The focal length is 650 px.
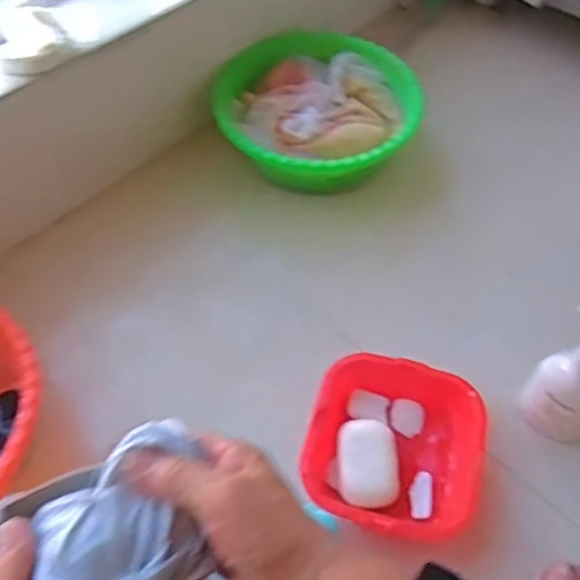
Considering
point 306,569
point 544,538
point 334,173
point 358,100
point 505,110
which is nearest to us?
point 306,569

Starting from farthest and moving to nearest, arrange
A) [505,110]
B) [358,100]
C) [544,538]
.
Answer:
[505,110] > [358,100] > [544,538]

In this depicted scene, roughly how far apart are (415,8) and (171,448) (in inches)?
45.84

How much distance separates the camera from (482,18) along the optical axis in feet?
4.238

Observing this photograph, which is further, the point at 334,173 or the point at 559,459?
the point at 334,173

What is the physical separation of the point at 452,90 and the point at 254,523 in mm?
1011

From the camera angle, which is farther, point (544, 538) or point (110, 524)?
point (544, 538)

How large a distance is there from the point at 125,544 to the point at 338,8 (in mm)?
983

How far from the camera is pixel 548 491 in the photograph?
727 mm

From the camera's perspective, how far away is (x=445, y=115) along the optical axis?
3.809 ft

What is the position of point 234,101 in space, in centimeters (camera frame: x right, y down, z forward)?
(-8.4, -28.9, 98.5)

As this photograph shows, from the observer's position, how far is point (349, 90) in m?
1.008

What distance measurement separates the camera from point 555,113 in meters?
1.094

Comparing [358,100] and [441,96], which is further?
[441,96]

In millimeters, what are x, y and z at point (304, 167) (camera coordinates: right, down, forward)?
(21, -167, 879)

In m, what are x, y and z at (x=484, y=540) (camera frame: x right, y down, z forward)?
(0.219, 0.280, 0.737)

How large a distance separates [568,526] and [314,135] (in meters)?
0.601

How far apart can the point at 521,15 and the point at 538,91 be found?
239mm

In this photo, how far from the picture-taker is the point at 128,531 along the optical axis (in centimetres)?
33.1

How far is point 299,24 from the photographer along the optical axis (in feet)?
3.447

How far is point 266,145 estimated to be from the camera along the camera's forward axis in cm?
92.4

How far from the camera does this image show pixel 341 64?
40.37 inches

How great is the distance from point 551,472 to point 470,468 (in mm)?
102
